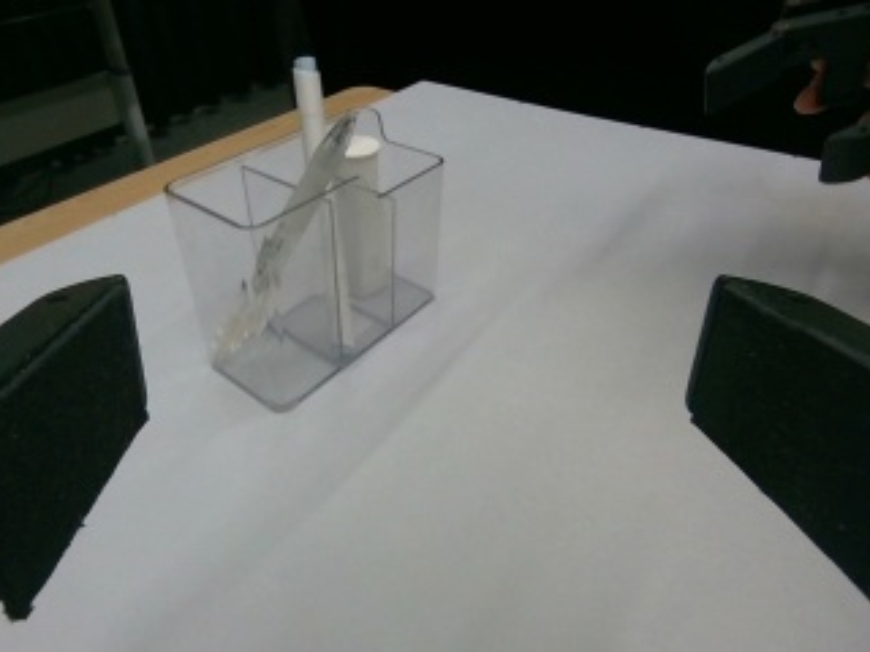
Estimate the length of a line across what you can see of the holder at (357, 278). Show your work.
True size ≈ 13.3 cm
Opposite edges: (196, 307), (439, 218)
Size in the image = √((439 - 196)² + (307 - 218)²) = 259 px
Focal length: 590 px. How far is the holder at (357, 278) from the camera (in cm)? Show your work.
Distance = focal length × true size / size in the image = 590 × 13.3 / 259 = 30.3 cm
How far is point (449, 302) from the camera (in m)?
0.35
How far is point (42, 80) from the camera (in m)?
1.77
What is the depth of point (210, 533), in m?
0.24
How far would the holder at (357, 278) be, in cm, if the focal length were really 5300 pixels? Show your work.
Distance = focal length × true size / size in the image = 5300 × 13.3 / 259 = 272.2 cm
